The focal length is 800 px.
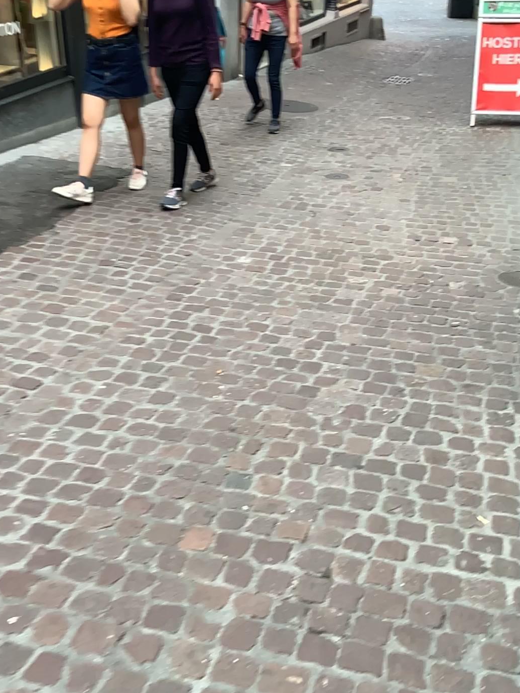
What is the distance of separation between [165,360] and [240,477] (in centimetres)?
91

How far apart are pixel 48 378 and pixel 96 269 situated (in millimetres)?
1194

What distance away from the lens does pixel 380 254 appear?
460cm

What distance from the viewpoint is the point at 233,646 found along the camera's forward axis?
6.30 feet

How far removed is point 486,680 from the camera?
5.95 feet

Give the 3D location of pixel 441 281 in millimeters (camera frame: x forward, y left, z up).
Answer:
(4242, -955, 346)

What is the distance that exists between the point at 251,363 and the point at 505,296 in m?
1.50

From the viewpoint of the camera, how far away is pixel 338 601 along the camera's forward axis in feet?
6.78

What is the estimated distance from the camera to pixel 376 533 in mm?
2321

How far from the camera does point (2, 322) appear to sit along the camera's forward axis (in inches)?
143

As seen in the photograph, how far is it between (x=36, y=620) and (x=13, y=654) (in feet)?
0.38

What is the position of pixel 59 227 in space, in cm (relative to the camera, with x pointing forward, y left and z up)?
(479, 117, 69)

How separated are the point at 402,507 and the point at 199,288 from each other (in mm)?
1957

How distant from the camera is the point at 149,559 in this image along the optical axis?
2.21 meters

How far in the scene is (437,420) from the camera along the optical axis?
2906 mm

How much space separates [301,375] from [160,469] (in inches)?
32.9

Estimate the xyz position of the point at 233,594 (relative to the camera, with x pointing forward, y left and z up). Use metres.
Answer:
(2.09, 0.07, -0.65)

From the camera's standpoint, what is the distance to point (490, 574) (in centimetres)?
215
